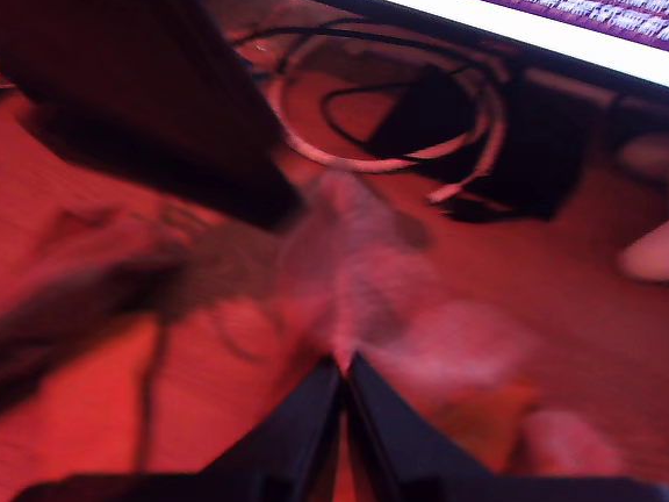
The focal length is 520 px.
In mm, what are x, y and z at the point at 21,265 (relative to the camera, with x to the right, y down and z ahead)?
(-242, 11, 408)

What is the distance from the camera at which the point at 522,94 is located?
52.7cm

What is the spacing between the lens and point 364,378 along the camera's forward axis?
4.48 inches

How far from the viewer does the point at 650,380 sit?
1.179 ft

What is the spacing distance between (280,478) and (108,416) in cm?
29.1

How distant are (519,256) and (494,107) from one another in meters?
0.162

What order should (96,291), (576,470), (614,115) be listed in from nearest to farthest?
(576,470)
(96,291)
(614,115)

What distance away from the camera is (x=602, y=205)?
45.9cm

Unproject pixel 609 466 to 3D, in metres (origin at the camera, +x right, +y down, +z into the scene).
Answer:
(0.167, 0.131, 0.320)

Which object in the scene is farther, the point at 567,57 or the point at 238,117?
the point at 567,57

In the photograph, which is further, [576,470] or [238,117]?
[576,470]

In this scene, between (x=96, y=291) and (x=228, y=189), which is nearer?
(x=228, y=189)

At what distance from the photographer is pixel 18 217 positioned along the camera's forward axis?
0.440 metres

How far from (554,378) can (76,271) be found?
0.334 meters

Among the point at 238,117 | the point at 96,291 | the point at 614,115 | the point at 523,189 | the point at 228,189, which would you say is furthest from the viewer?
the point at 614,115

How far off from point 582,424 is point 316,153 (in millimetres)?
302

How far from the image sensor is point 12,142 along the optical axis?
0.497 m

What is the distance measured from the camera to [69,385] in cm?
33.5

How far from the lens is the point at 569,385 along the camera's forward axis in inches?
14.05

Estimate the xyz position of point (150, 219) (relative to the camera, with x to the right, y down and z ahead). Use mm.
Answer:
(-154, -27, 442)

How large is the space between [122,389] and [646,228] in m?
0.424

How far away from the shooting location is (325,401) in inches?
4.03

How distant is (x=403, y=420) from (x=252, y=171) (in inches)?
2.18
